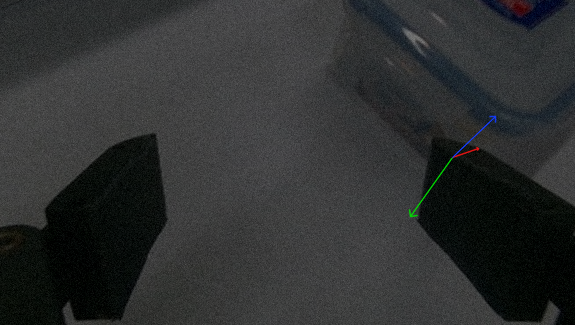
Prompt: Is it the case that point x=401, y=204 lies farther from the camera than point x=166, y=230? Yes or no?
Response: Yes

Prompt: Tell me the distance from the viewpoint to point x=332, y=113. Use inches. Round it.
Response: Around 7 inches

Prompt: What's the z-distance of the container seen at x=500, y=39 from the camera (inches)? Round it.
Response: Around 5 inches

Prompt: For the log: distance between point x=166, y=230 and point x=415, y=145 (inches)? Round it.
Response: Around 4 inches

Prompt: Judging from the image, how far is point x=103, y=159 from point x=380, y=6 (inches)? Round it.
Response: Around 4 inches

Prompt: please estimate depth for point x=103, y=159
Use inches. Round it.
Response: Around 3 inches

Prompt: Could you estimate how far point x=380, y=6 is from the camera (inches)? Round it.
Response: Around 5 inches

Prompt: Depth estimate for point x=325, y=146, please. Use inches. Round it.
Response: Around 7 inches

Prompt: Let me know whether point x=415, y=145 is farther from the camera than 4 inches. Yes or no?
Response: Yes

